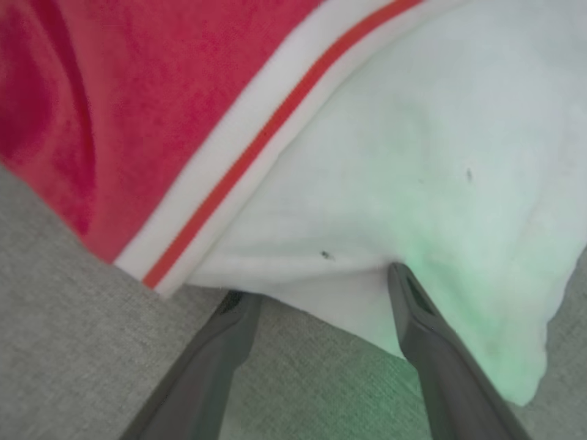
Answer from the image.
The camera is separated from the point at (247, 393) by 10.5 cm.
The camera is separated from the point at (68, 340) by 9.7 cm.
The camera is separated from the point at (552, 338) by 11.7 cm.
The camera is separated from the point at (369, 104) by 9.9 cm.
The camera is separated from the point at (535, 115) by 10.4 cm.
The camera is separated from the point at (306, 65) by 9.6 cm.
